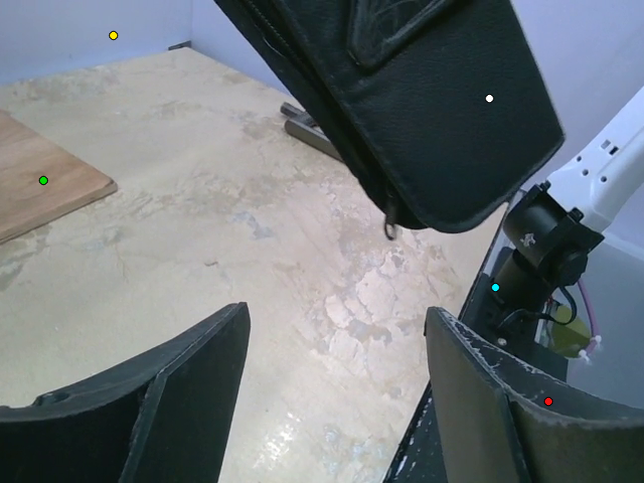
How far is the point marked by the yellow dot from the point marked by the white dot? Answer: About 0.802 metres
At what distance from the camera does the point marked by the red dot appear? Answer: About 0.069 metres
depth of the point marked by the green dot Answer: About 0.498 metres
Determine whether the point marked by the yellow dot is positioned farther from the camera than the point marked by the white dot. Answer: Yes
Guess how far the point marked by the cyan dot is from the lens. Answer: About 0.499 metres
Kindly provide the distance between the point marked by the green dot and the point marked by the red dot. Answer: About 0.557 metres
